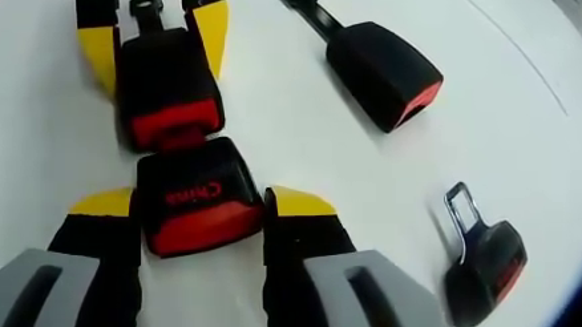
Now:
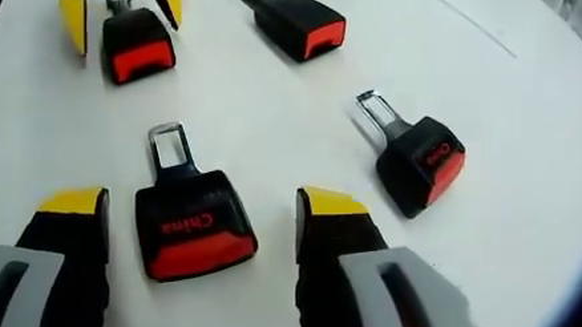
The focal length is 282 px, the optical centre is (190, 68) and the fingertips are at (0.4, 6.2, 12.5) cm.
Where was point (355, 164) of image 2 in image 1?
[423, 266]
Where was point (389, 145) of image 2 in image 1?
[466, 256]
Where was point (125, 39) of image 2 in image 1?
[152, 94]
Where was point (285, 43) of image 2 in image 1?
[366, 99]
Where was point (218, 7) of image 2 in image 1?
[275, 22]
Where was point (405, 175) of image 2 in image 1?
[470, 289]
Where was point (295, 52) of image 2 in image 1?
[382, 118]
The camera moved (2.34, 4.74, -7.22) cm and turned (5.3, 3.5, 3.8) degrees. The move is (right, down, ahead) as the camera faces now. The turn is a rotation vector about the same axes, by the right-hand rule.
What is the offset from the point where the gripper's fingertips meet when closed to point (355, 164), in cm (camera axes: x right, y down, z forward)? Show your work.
In image 1: (423, 266)
Lens distortion: too large to triangulate
Depth ≈ 14.4 cm
Right of the camera ≈ 10.1 cm
Down from the camera ≈ 5.9 cm
Offset = (right, down, depth) - fingertips = (10.1, 5.9, 14.4) - (0.4, 6.2, 12.5) = (9.7, -0.3, 1.9) cm
If I closed now, would that point be between the fingertips? no
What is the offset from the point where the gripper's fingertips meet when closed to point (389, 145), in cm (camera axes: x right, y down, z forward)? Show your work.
In image 1: (466, 256)
Lens distortion: too large to triangulate
Depth ≈ 13.1 cm
Right of the camera ≈ 11.8 cm
Down from the camera ≈ 4.6 cm
Offset = (right, down, depth) - fingertips = (11.8, 4.6, 13.1) - (0.4, 6.2, 12.5) = (11.4, -1.6, 0.6) cm
If I closed now, would that point be between the fingertips? no
